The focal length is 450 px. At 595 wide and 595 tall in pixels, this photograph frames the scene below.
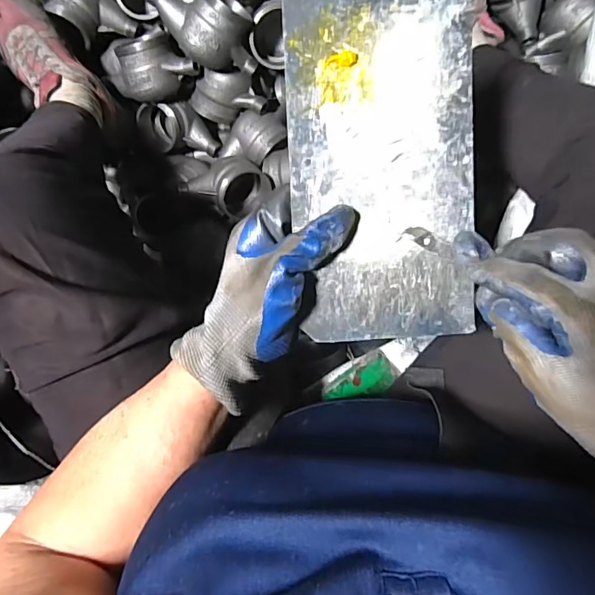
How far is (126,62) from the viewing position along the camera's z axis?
552 mm

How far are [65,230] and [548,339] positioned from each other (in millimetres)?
295

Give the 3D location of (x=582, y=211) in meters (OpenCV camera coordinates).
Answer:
(0.214, -0.069, 0.367)

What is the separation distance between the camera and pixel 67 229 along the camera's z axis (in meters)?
0.277

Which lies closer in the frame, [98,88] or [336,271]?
[336,271]

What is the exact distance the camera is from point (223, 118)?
0.638 metres

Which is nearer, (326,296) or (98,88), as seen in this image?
(326,296)

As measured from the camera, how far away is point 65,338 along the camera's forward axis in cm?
28.3

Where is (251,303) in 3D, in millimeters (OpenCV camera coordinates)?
(-29, 2, 267)

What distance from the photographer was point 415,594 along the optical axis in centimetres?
18.2

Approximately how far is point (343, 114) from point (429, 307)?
13.9 cm

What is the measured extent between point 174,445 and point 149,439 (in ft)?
0.054

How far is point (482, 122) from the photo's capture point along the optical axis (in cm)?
52.4

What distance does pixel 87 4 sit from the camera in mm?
531

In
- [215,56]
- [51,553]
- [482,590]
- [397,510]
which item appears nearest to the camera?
[482,590]

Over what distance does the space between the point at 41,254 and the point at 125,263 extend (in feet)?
0.187

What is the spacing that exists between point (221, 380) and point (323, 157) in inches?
6.15

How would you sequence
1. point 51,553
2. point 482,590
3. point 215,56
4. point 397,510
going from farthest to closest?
point 215,56, point 51,553, point 397,510, point 482,590

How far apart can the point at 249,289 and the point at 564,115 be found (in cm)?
33.8

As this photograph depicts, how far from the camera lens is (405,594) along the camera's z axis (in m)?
0.182

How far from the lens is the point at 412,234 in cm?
29.8

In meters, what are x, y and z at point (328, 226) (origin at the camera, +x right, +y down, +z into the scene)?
(0.017, -0.045, 0.274)

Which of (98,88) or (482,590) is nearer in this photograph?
(482,590)
